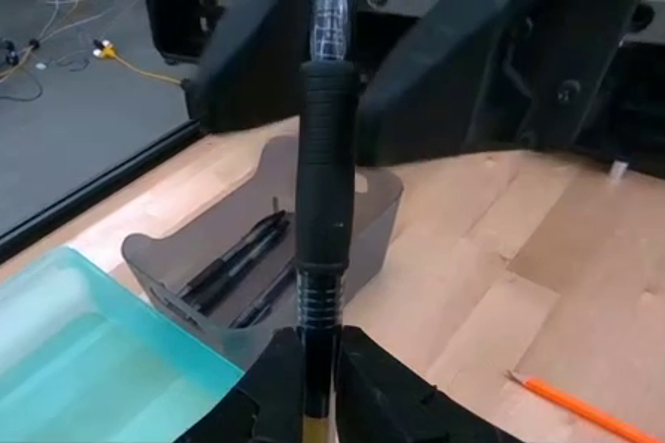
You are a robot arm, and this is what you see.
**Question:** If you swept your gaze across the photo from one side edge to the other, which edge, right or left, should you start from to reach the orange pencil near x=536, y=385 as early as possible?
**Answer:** right

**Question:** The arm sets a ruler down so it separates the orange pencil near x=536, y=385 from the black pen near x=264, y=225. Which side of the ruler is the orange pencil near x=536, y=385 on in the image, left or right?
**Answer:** right

